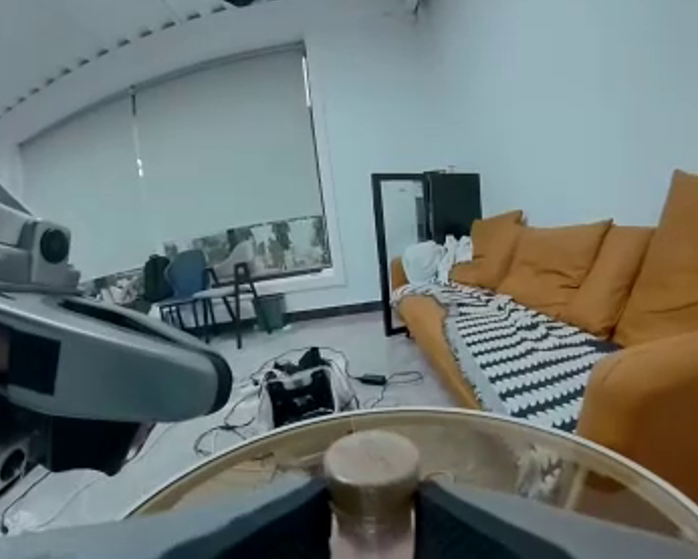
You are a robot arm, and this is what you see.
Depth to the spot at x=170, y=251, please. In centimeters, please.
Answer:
It's 309.8 centimeters away.
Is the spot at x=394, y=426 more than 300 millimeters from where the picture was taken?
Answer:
Yep
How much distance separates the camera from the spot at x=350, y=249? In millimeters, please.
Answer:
Close to 2985 millimeters.
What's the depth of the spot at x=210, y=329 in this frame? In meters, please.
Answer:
Roughly 2.934 meters.
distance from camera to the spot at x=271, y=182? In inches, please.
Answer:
Close to 119.0 inches.
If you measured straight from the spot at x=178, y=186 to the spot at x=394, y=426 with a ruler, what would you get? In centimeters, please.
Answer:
It comes to 338.2 centimeters.
